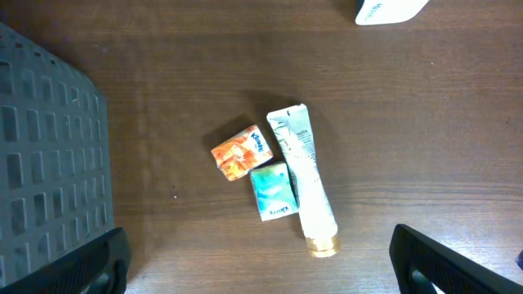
Input: How wide is the orange pack at 243,151 from the gripper's point of view? (in millimetres) Digits only.
Output: 53
Input: So how far away from us is the orange pack at 243,151 in this picture? (in millimetres) Digits only.
Output: 373
Input: how long the orange pack at 243,151 in real life
(in millimetres) Digits only.
Output: 76
